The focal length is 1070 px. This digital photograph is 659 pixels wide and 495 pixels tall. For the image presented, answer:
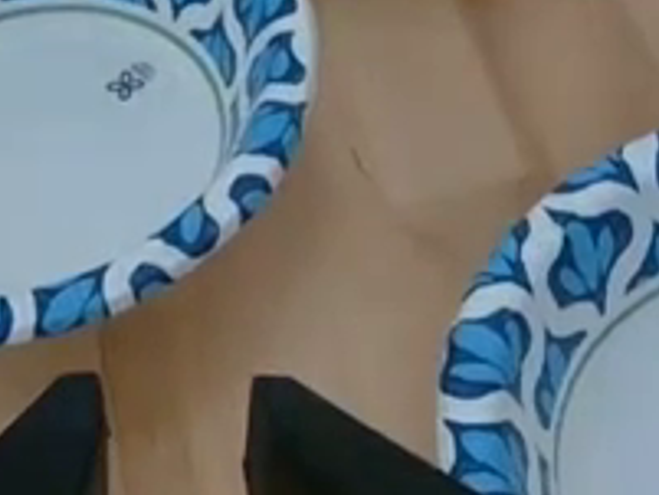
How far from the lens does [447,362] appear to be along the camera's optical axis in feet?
0.83

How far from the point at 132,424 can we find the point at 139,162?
0.280 ft

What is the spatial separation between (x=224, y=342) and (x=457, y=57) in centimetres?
12.6

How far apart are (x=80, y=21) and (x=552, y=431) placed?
0.20 metres

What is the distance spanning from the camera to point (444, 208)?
12.96 inches

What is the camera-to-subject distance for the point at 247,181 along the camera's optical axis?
26.8 centimetres

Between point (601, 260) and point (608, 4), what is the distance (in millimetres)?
122

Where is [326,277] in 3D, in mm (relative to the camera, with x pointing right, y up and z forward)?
(-2, -9, 318)

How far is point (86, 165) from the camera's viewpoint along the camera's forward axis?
332 millimetres

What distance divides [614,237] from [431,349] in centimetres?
5.6

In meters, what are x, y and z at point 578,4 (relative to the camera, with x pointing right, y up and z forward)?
(0.078, 0.079, 0.370)

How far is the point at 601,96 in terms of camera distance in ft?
1.15

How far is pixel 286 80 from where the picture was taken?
292 millimetres

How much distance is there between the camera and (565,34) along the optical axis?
0.36m

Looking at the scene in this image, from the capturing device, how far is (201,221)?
0.26 meters

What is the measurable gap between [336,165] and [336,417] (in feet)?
0.81

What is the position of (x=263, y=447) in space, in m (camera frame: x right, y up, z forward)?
(-0.006, -0.018, 0.098)

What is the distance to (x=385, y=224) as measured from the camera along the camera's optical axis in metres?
0.33
